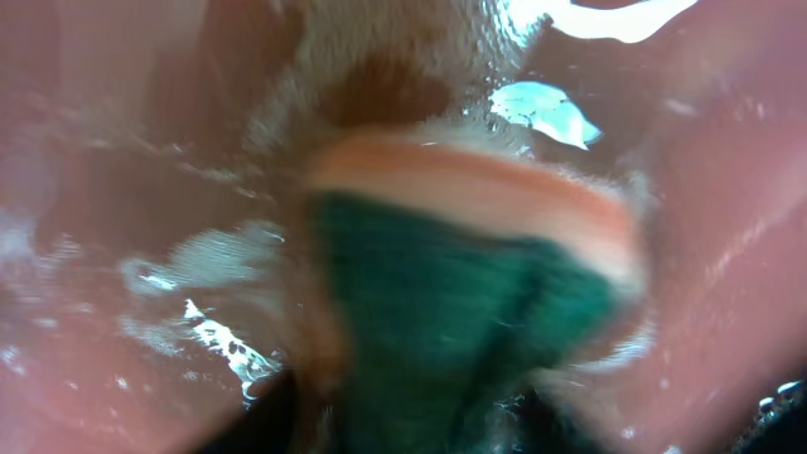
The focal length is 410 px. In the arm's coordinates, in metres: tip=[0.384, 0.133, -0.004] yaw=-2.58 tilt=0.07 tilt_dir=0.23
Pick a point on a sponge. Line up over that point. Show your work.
Sponge: pixel (481, 257)
Where the gripper would land: (401, 373)
Gap right in the image ≈ 0.015 m
Gap up in the image ≈ 0.035 m
Image right, in the arm's axes = (cos(yaw), sin(yaw)) = (cos(-2.58), sin(-2.58)) = (-0.846, -0.533)
Image up, in the arm's axes = (-sin(yaw), cos(yaw)) = (0.533, -0.846)
Move = gap right × image right + gap up × image up = 0.015 × (-0.846, -0.533) + 0.035 × (0.533, -0.846) = (0.006, -0.038) m
New position = tip + move = (0.384, 0.133) + (0.006, -0.038) = (0.390, 0.095) m
Distance to move = √(0.006² + (-0.038)²) = 0.038 m
Lined up before the move (within 0.02 m)? 0.038 ≥ 0.02, so no
